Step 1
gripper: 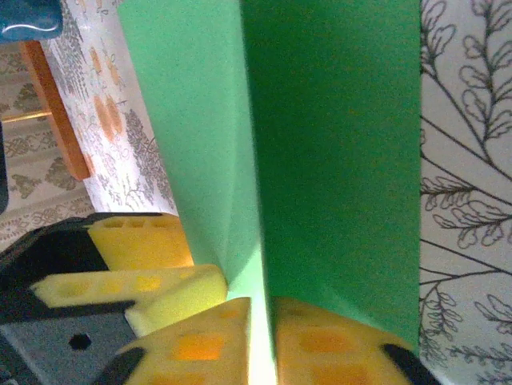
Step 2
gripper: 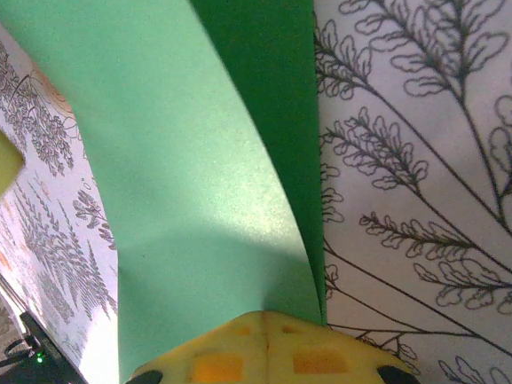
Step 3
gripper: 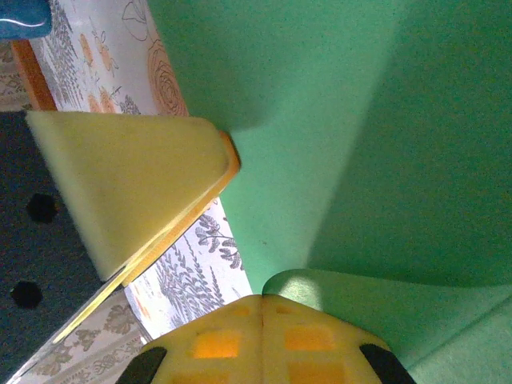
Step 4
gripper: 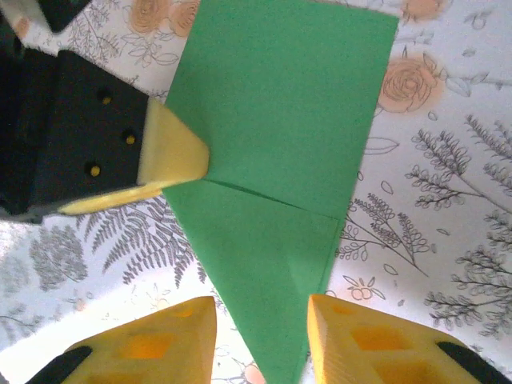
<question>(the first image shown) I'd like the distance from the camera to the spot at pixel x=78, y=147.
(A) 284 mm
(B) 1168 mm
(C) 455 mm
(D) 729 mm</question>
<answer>C</answer>
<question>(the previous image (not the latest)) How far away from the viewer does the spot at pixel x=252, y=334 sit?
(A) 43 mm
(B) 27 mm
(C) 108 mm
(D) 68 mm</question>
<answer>D</answer>
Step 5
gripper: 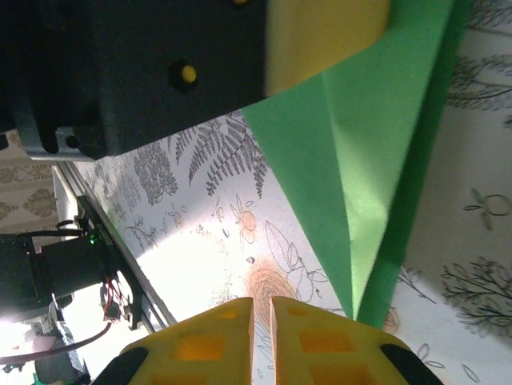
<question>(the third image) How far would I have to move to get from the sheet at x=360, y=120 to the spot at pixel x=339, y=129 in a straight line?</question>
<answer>6 mm</answer>
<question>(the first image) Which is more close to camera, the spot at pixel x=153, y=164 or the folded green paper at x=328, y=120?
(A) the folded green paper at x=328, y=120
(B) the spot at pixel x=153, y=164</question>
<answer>A</answer>
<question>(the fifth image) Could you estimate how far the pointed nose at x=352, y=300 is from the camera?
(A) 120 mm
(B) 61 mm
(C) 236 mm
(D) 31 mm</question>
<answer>A</answer>
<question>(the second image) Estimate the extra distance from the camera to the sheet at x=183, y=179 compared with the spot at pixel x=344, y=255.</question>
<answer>27 mm</answer>
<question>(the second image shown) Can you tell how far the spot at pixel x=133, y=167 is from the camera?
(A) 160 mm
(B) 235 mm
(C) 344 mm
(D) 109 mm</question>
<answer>D</answer>
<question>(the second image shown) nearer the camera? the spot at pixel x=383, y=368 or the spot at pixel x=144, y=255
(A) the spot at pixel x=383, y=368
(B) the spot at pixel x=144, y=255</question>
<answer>A</answer>
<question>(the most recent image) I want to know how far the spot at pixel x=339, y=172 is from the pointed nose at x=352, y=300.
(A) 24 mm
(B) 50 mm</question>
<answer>B</answer>
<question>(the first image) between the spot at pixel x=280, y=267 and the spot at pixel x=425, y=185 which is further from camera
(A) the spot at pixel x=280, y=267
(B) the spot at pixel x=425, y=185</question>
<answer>A</answer>
